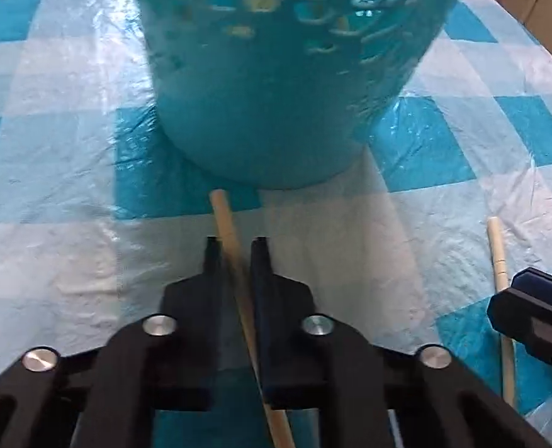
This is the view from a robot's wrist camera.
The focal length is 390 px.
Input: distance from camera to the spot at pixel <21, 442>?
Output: Depth: 0.047 m.
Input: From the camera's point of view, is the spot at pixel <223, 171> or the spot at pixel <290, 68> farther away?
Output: Farther: the spot at pixel <223, 171>
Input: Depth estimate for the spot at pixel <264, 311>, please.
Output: 0.093 m from the camera.
